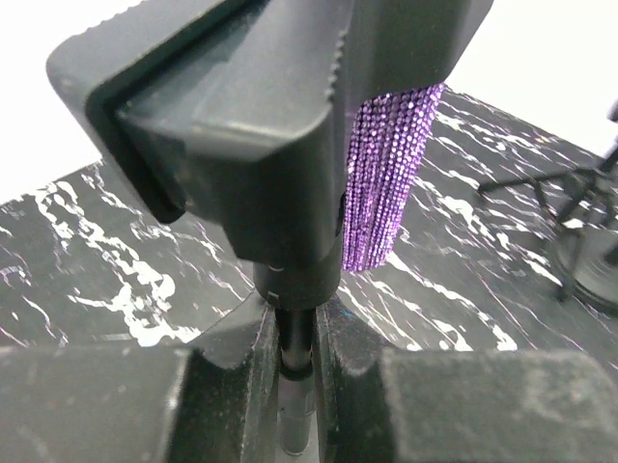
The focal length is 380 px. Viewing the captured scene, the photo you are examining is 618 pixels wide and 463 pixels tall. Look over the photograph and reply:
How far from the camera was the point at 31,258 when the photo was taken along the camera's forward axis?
1.189 ft

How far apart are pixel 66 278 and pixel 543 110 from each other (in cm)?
69.4

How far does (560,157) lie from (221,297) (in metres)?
0.515

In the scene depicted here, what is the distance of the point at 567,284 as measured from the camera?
0.382m

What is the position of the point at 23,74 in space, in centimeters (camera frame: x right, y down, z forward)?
(-26.8, -15.4, 35.9)

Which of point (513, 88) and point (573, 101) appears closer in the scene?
point (573, 101)

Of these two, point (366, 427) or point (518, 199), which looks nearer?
point (366, 427)

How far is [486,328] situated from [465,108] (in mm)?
394

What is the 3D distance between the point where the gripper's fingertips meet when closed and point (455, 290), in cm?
28.0

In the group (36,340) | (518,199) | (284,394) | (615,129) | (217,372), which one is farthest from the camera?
(615,129)

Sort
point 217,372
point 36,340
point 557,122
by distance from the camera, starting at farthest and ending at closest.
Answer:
point 557,122 → point 36,340 → point 217,372

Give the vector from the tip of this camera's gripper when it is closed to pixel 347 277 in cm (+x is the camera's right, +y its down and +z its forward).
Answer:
(4.7, 2.4, 22.9)

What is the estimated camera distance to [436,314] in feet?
1.181

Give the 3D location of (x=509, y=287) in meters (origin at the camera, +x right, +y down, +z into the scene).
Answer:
(0.214, 0.055, 0.387)

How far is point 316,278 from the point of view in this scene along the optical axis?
0.306 ft

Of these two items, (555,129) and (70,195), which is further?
(555,129)

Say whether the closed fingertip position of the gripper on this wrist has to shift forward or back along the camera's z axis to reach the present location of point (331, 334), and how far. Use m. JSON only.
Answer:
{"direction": "back", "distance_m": 0.064}

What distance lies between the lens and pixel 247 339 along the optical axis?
81 mm

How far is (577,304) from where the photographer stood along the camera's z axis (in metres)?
0.381

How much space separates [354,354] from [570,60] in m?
0.669

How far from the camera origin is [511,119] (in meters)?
0.596

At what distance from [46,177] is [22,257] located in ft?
0.355

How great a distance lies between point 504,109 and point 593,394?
70.9 cm

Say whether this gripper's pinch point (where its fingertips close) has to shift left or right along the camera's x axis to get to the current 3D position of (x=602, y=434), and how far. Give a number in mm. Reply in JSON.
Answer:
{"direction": "right", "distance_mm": 26}

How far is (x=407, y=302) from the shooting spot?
0.366 meters

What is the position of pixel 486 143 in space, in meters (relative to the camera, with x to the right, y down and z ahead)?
(0.268, -0.133, 0.547)

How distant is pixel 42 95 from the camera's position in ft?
1.245
